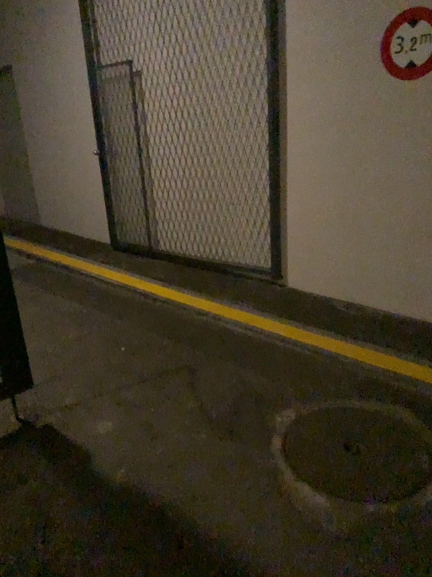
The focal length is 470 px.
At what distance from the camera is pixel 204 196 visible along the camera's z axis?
14.4ft

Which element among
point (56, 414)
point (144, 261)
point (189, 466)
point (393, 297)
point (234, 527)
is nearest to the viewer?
point (234, 527)

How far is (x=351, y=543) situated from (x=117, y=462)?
41.6 inches

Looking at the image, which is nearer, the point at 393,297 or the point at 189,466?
the point at 189,466

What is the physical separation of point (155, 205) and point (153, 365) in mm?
2341

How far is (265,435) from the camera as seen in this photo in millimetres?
2295

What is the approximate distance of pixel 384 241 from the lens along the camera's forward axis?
130 inches

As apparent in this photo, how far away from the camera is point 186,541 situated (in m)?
1.74

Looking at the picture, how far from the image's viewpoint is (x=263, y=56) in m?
3.56

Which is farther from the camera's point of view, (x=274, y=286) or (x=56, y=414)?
(x=274, y=286)

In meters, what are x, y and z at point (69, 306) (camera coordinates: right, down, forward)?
(-1.25, 0.21, 4.05)

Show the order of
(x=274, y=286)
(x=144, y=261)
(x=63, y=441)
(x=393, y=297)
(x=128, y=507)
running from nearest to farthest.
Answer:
(x=128, y=507) → (x=63, y=441) → (x=393, y=297) → (x=274, y=286) → (x=144, y=261)

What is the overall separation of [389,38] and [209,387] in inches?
93.5

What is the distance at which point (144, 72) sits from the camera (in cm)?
452

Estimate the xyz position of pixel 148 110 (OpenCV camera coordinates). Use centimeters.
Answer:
(-65, -167, 461)

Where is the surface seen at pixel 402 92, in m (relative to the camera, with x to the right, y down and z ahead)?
(1.17, -1.18, 2.94)

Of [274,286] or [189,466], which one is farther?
[274,286]

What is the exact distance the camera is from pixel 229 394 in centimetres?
265

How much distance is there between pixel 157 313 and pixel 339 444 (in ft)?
6.42

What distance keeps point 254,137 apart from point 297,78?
57 cm

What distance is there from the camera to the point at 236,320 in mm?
3512

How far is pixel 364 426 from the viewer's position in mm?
2322

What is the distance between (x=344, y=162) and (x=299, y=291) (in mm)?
1091
